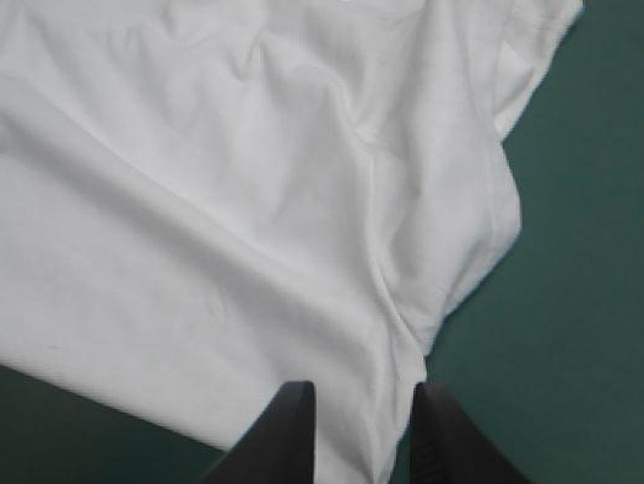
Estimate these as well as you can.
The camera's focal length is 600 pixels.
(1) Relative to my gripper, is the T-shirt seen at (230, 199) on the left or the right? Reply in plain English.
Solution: From the hand's current position, the T-shirt seen at (230, 199) is to the left.
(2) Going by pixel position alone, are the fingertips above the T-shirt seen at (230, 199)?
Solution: No.
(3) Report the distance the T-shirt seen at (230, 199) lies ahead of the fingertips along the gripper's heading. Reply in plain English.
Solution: For the fingertips to be even with the T-shirt seen at (230, 199), the arm must advance 22.2 cm.
